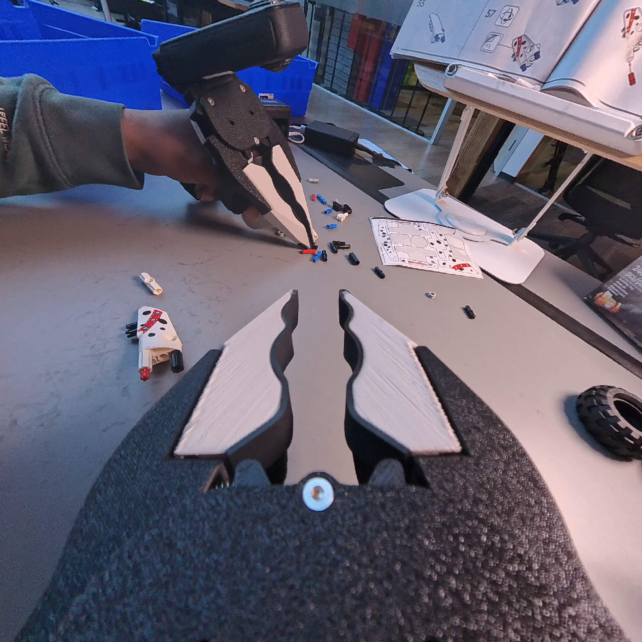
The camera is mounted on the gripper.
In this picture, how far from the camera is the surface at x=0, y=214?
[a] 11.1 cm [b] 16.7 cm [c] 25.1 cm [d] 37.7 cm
[c] 25.1 cm
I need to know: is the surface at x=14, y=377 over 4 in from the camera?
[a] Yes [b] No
[a] Yes
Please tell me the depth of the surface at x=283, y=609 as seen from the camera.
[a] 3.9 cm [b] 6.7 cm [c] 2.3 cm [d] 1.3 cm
[a] 3.9 cm
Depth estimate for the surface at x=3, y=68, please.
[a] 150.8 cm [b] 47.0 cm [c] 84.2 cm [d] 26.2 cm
[d] 26.2 cm
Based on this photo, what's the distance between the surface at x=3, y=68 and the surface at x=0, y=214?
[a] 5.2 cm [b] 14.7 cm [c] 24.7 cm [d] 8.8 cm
[b] 14.7 cm
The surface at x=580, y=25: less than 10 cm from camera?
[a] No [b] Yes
[a] No
